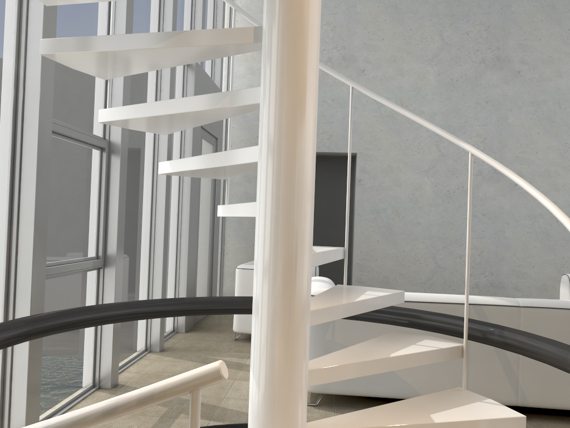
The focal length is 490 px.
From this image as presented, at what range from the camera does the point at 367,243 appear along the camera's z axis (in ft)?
21.9

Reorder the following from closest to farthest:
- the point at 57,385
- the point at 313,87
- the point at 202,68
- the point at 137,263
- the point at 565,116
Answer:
the point at 313,87, the point at 57,385, the point at 137,263, the point at 202,68, the point at 565,116

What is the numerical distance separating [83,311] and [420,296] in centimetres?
190

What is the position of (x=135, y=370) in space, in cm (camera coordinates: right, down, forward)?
(-109, 114, 361)

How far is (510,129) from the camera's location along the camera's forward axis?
6.55 metres

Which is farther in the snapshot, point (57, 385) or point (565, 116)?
point (565, 116)

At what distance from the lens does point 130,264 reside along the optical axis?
3745 millimetres

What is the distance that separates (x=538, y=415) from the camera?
3.02 m

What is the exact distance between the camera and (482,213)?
6.56 m

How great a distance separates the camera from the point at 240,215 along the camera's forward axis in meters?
2.17

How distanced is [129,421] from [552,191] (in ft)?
19.5

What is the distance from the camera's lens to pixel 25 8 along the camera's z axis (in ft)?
7.64

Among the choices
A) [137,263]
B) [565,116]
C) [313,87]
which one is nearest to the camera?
[313,87]

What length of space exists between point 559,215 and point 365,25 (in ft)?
18.4

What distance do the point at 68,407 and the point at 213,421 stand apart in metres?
0.86

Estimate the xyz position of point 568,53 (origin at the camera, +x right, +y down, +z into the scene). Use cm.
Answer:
(373, -211, 650)

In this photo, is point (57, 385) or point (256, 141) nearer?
point (57, 385)

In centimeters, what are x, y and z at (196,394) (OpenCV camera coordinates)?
(-13, 26, 71)

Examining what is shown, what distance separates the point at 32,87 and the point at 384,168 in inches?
199

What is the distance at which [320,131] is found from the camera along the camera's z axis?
678 cm

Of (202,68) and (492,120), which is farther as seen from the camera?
(492,120)

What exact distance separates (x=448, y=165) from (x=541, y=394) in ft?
13.6

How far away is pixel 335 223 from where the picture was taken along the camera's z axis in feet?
23.2
